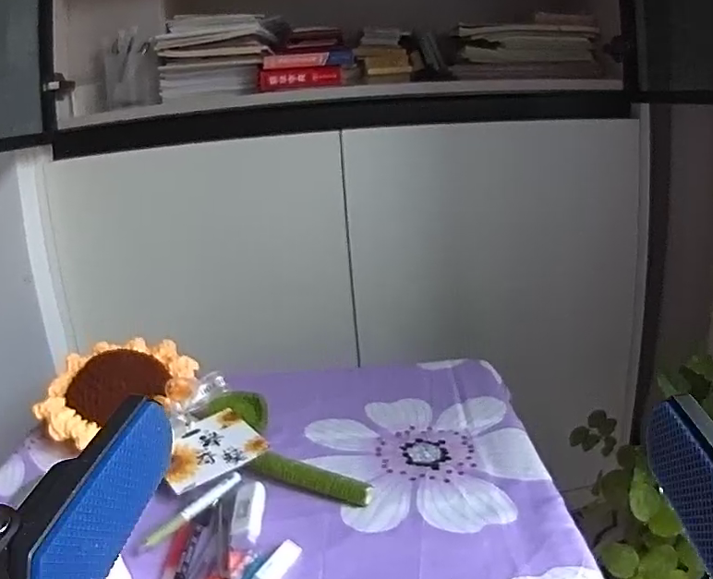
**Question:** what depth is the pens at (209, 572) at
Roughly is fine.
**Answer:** The z-distance from the camera to the pens at (209, 572) is 16 in.

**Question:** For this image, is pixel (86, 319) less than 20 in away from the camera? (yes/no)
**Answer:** no

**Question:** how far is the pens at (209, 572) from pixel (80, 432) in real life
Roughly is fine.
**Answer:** The straight-line distance between pixel (80, 432) and the pens at (209, 572) is 9 in.

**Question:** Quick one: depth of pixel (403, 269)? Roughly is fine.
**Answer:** Seen from the camera, pixel (403, 269) lies at a depth of 37 in.

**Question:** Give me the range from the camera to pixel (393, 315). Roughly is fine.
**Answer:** The camera sees pixel (393, 315) at a depth of 38 in.

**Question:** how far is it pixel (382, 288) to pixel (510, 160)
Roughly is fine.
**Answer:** Straight-line distance, pixel (382, 288) to pixel (510, 160): 12 in.

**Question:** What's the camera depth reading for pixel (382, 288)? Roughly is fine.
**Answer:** Relative to the camera, pixel (382, 288) sits at a depth of 38 in.

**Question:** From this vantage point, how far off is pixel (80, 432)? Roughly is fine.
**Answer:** Along the camera's viewing axis, pixel (80, 432) is 22 in out.

